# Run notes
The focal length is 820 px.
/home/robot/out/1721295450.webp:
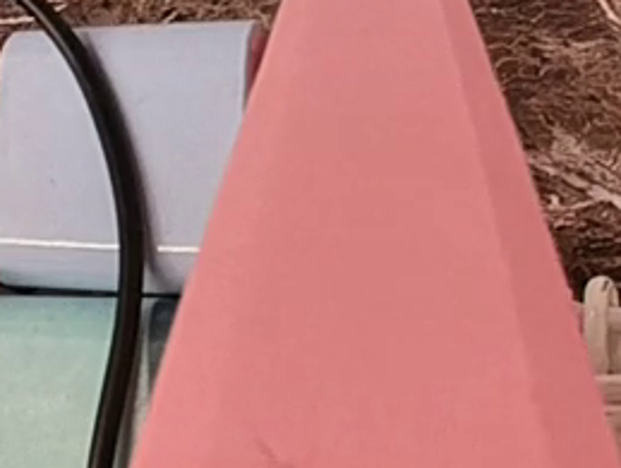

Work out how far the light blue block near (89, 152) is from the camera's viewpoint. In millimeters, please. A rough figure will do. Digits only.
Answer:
118
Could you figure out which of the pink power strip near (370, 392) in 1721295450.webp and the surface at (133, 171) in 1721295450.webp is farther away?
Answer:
surface at (133, 171) in 1721295450.webp
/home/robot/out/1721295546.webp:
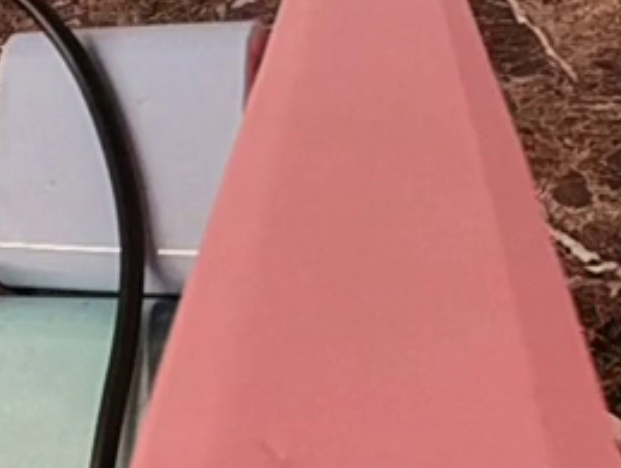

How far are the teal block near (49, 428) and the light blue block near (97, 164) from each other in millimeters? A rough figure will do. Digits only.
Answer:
39
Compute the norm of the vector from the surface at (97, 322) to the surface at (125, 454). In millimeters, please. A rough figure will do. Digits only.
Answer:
19
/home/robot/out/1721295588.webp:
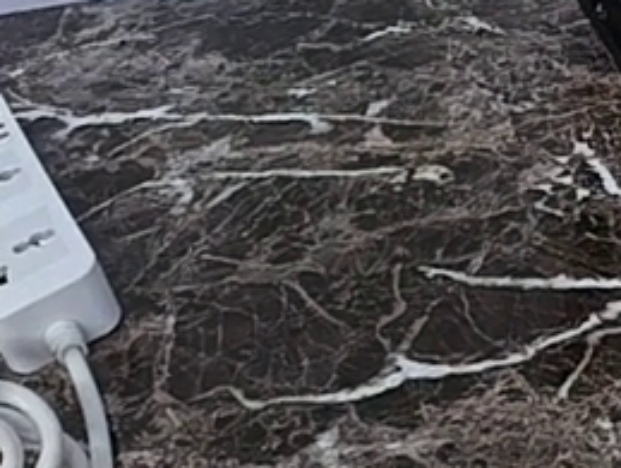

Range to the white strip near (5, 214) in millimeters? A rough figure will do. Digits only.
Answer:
316
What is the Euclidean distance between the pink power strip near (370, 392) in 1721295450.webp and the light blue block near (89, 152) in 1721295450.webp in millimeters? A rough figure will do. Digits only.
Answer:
79
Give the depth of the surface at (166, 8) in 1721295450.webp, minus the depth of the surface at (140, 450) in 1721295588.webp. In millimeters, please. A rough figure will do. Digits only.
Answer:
145
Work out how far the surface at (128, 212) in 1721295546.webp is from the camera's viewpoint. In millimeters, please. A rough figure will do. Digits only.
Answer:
114
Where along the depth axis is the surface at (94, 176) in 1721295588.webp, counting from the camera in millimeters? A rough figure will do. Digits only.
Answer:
378
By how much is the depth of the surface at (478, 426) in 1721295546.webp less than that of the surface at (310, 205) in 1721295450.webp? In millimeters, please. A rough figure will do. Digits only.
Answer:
23
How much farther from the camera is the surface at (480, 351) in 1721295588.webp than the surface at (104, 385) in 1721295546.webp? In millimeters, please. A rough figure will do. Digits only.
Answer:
162
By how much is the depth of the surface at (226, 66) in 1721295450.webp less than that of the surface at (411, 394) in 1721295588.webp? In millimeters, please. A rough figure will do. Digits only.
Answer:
151
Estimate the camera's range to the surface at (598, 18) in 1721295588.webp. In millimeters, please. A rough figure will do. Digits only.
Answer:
452
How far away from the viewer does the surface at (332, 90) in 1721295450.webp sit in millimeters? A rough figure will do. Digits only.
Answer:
92
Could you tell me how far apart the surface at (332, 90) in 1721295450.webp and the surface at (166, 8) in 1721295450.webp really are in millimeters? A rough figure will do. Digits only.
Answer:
342
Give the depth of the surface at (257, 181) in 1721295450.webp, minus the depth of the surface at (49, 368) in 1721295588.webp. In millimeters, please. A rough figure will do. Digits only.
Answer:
-219
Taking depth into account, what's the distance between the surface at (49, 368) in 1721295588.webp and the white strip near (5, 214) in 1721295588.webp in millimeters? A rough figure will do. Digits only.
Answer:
66
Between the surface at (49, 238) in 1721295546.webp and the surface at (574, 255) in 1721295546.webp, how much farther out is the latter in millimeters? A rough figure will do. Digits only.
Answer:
202
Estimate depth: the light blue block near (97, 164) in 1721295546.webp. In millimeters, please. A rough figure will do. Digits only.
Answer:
117
